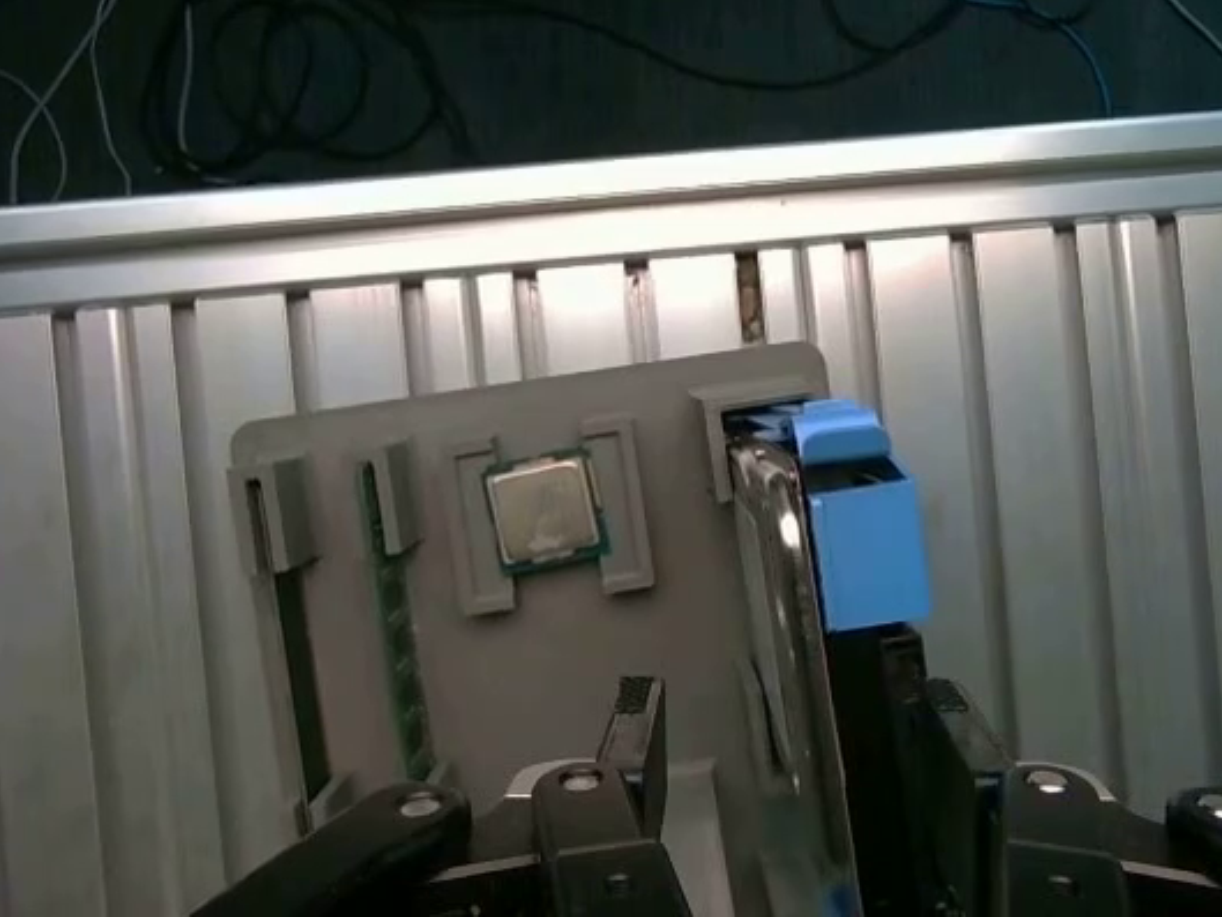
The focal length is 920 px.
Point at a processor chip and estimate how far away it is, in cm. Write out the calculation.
Position in the image: (544, 500)
Opposite edges: (534, 461), (555, 565)
Apparent size = sqrt((555 - 534)^2 + (565 - 461)^2) = 106 px
Real size: about 3.6 cm
Depth = focal length * real size / apparent size = 920 * 3.6 / 106 = 31.2 cm
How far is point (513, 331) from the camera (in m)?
0.33
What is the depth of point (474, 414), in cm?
31.7
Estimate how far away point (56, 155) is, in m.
1.13
